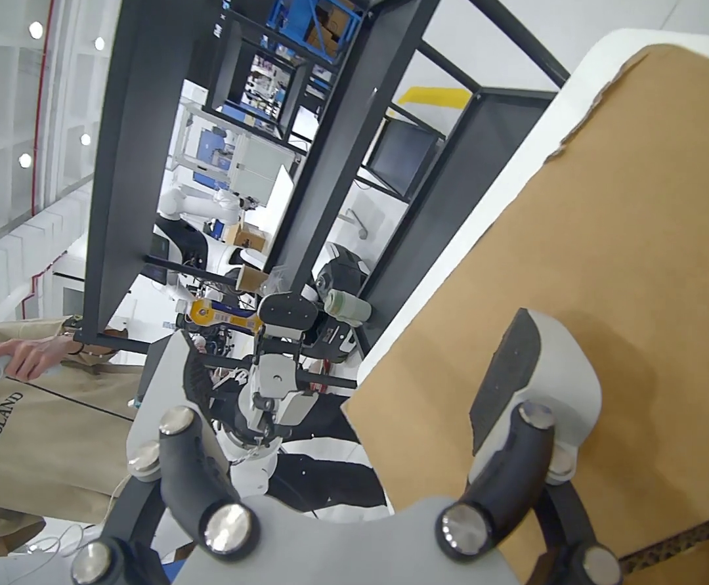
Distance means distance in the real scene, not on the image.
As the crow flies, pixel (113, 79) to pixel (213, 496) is 51.1 centimetres.
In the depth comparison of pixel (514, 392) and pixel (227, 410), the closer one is pixel (514, 392).
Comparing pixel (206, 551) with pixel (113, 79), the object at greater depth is pixel (113, 79).
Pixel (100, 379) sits 72.9 centimetres from the camera.
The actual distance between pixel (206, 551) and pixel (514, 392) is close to 7.4 centimetres.
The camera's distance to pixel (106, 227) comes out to 45.5 centimetres.
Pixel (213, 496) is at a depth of 6.3 centimetres.
